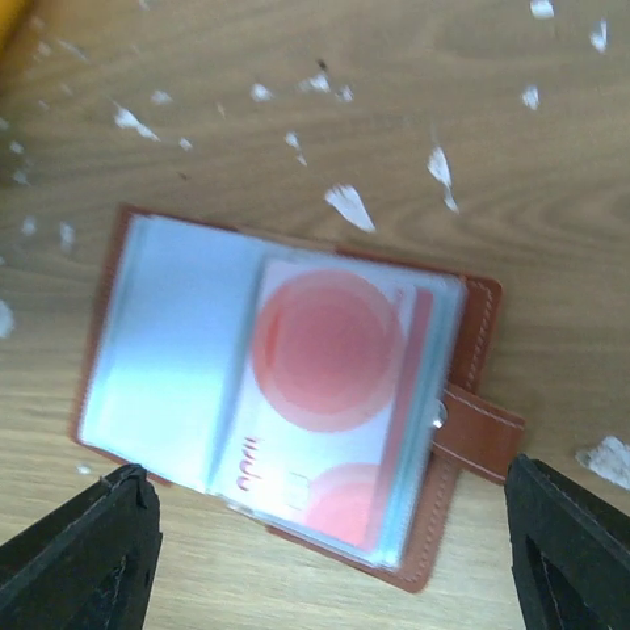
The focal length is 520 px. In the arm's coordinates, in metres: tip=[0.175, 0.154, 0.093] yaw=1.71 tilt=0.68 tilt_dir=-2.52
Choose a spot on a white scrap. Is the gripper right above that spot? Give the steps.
White scrap: pixel (609, 460)
Where the gripper would land: (412, 450)
Offset right in the image ≈ 0.057 m
Offset up in the image ≈ -0.003 m
Image right, in the arm's axes = (cos(yaw), sin(yaw)) = (cos(1.71), sin(1.71)) = (-0.139, 0.990)
Image up, in the arm's axes = (-sin(yaw), cos(yaw)) = (-0.990, -0.139)
Move = offset right * image right + offset up * image up = 0.057 * (-0.139, 0.990) + (-0.003) * (-0.990, -0.139) = (-0.005, 0.057) m
Goal = tip + move = (0.175, 0.154) + (-0.005, 0.057) = (0.170, 0.211) m
Length of the move = sqrt((-0.005)^2 + 0.057^2) = 0.057 m
Lined up (within 0.02 m)? 0.057 >= 0.02, so no
